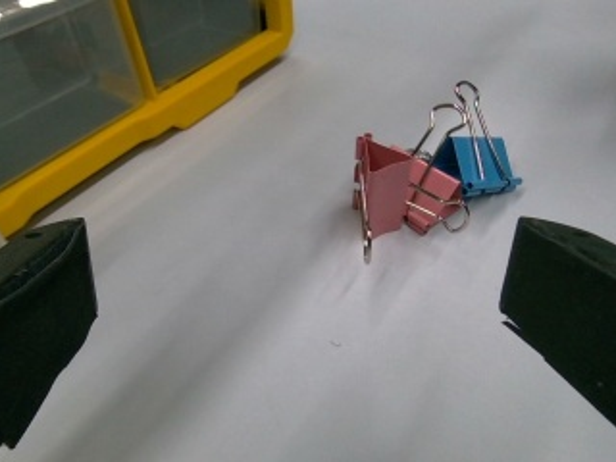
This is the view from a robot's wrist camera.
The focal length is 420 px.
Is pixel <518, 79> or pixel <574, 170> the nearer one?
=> The nearer one is pixel <574, 170>.
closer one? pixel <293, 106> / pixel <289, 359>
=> It's pixel <289, 359>.
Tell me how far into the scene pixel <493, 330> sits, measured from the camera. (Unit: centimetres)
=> Estimated at 16.9 cm.
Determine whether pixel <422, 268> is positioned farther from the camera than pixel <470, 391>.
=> yes
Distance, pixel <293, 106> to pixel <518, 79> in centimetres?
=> 15.6 cm
